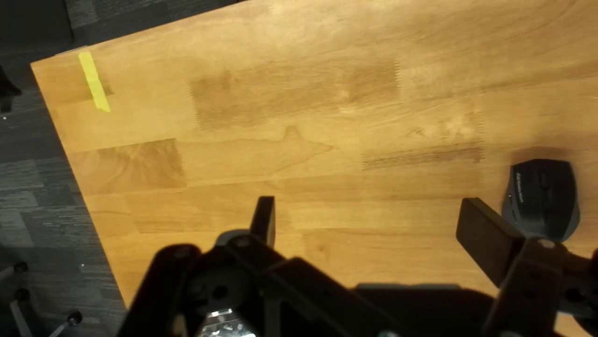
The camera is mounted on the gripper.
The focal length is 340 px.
> Range to the point at column 237, row 53? (Unit: millimeters)
Roughly 435 millimetres.
> Range to the wooden table near column 318, row 107? (Unit: millimeters)
Roughly 424 millimetres.
> Range to the mouse near column 544, row 199? (Unit: millimeters)
Roughly 347 millimetres.
> Range to the point at column 320, row 84? (Unit: millimeters)
Roughly 414 millimetres.
> Range to the point at column 517, row 139? (Unit: millimeters)
Roughly 367 millimetres.
> Range to the point at column 475, row 233? (Unit: millimeters)
Roughly 146 millimetres.
> Let me know the depth of the point at column 512, row 114. (Unit: millimeters)
Its depth is about 361 millimetres.
> Does the point at column 61, row 238 lie farther from the camera than the point at column 352, row 230? Return a boolean.
true
